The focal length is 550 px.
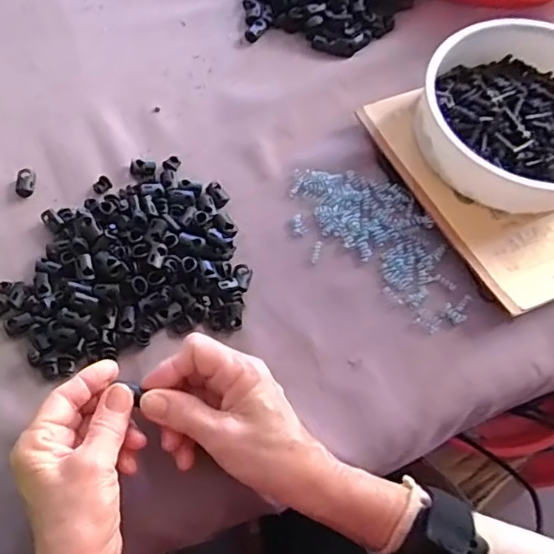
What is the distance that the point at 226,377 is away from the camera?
31.6 centimetres

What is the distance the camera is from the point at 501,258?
0.470 m

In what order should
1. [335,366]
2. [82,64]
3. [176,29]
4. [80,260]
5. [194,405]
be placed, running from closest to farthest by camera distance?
[194,405] → [80,260] → [335,366] → [82,64] → [176,29]

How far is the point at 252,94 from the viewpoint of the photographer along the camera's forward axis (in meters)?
0.509

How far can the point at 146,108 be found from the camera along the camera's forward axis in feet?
1.547

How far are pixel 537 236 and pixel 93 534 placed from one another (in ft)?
1.320

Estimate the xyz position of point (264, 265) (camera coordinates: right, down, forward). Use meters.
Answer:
(-0.013, -0.008, 0.427)

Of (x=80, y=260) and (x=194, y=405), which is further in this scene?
(x=80, y=260)

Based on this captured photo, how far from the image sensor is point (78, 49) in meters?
0.479

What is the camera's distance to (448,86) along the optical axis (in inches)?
20.55

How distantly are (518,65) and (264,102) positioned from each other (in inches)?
8.51

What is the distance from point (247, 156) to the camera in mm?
472

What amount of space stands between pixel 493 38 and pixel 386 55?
0.084 metres

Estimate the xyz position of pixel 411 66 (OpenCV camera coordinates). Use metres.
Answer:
(0.109, -0.183, 0.542)

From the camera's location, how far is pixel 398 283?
45.0 cm

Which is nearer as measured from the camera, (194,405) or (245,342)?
(194,405)

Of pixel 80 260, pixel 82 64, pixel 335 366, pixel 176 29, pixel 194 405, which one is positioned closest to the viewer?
pixel 194 405

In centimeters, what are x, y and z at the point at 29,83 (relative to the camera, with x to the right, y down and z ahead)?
(-21.3, -16.7, 45.2)

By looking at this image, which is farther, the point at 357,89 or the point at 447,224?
the point at 357,89

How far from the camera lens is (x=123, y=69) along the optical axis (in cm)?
48.5

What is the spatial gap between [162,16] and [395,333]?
355 mm

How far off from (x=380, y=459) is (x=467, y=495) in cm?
27.9

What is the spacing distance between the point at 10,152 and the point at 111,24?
166 millimetres
